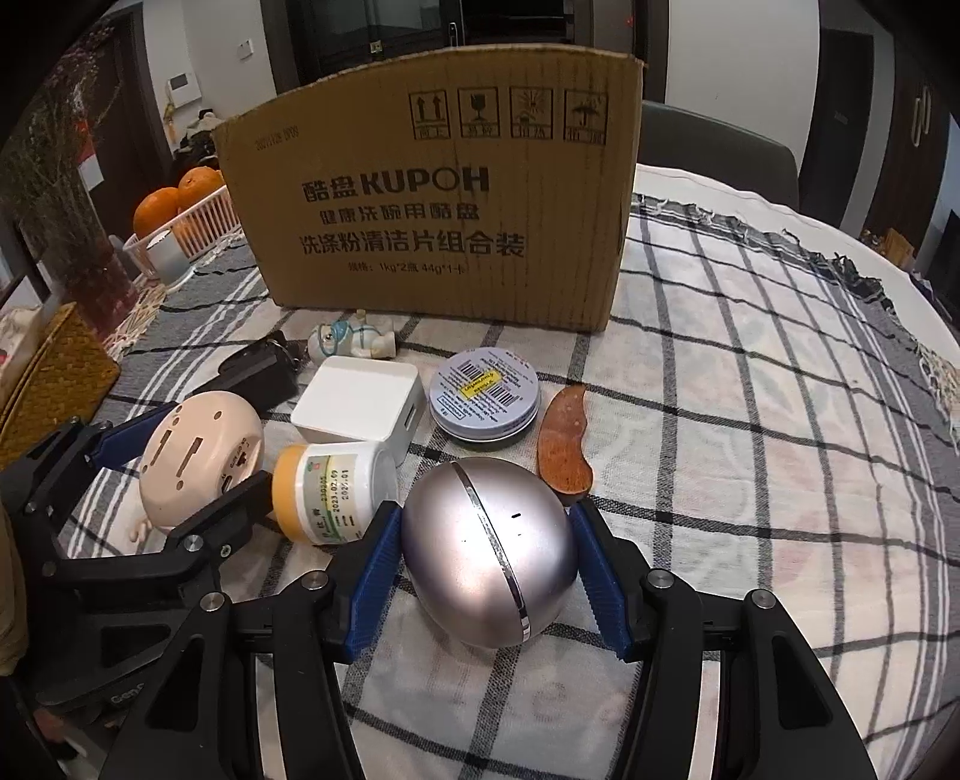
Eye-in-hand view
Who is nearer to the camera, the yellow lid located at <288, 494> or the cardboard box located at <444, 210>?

The yellow lid.

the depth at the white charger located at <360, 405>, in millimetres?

~156 millimetres.

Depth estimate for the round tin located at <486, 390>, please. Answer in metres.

~0.161 metres.

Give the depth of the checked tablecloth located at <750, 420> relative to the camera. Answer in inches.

~6.4 inches.

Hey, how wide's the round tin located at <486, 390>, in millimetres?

~48 millimetres.

